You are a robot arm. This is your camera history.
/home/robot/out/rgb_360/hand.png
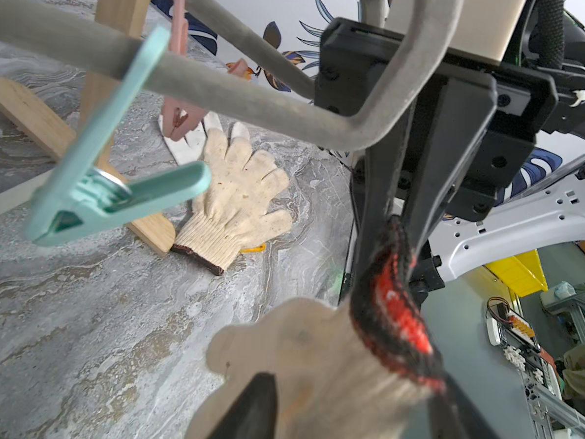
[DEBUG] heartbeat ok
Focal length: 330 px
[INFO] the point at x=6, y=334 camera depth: 298 millimeters
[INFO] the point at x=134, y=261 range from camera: 369 millimeters
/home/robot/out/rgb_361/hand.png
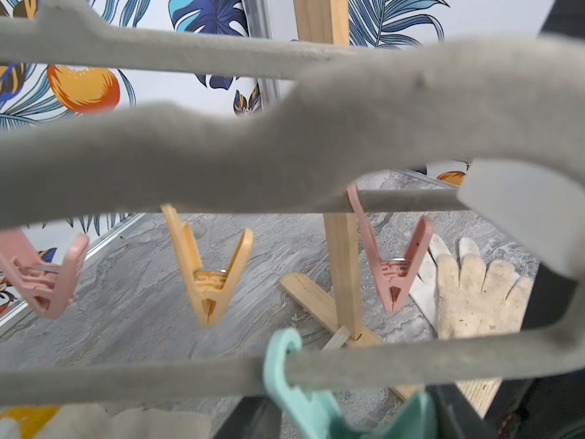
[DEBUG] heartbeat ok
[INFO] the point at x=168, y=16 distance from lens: 538 millimeters
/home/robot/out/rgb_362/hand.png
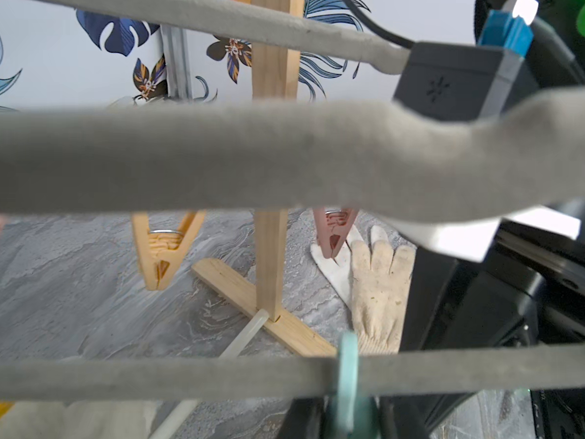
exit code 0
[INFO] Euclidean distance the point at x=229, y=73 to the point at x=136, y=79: 167 millimeters
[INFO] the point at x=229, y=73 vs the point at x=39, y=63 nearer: The point at x=39, y=63
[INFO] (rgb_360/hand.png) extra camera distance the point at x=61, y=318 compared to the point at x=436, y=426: 231 millimeters
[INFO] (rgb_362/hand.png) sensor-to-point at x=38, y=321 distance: 400 millimeters
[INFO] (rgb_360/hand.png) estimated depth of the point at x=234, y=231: 431 millimeters
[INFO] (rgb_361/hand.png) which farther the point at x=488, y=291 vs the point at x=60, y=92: The point at x=60, y=92
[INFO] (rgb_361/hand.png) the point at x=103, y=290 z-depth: 489 millimeters
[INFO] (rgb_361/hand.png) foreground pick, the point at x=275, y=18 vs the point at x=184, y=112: The point at x=184, y=112
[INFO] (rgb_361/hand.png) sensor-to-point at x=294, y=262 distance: 477 millimeters
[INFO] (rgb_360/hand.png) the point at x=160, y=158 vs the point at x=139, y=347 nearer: The point at x=139, y=347
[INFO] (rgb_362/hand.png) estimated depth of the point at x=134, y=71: 668 millimeters
